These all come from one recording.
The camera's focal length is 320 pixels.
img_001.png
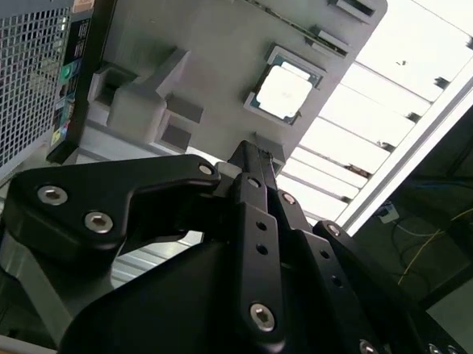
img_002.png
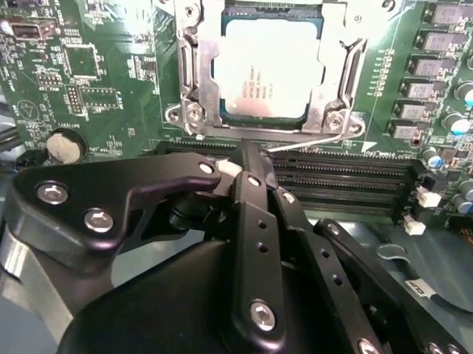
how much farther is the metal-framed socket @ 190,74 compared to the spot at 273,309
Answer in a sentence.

Behind the spot at 273,309, at a greater camera distance, sits the metal-framed socket @ 190,74, by 86 mm.

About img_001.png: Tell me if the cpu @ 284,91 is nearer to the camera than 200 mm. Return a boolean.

false

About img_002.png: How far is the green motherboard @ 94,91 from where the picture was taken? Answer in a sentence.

From where the picture was taken, the green motherboard @ 94,91 is about 167 mm away.

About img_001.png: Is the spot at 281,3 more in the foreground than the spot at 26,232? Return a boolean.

false

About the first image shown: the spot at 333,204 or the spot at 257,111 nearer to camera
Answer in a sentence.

From the camera's viewpoint, the closer of the spot at 333,204 and the spot at 257,111 is the spot at 257,111.

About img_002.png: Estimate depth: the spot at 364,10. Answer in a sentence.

The camera's distance to the spot at 364,10 comes out to 132 mm.

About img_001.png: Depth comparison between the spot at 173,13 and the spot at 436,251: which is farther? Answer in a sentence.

Of the spot at 173,13 and the spot at 436,251, the more remote from the camera is the spot at 436,251.

